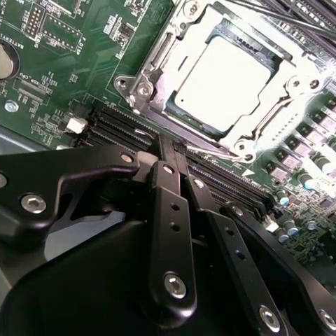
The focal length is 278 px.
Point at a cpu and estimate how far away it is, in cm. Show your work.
Location: (224, 73)
Edge pixels: (202, 121), (246, 53)
Size in the image = sqrt((246 - 202)^2 + (121 - 53)^2) = 81 px
True size ≈ 4.2 cm
Depth = focal length * true size / size in the image = 278 * 4.2 / 81 = 14.4 cm
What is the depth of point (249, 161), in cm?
18.3
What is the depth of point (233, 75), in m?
0.148
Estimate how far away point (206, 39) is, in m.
0.141
